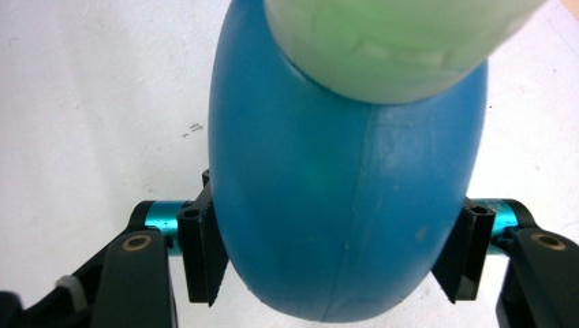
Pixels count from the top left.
estimated depth of the spot at pixel (553, 88): 245 mm.
the spot at pixel (542, 126) z-depth: 235 mm.
depth to the spot at pixel (202, 123): 222 mm.
